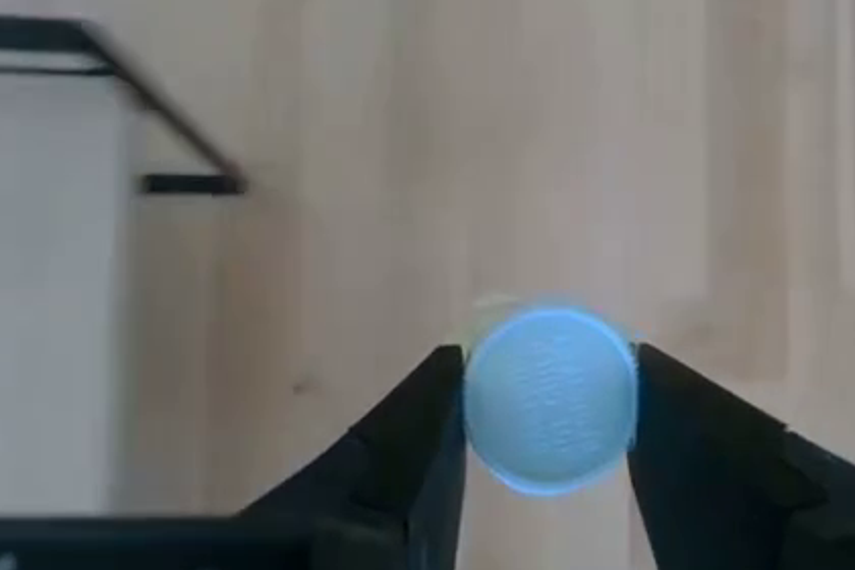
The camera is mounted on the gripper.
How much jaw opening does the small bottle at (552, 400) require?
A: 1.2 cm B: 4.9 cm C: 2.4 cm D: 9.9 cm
C
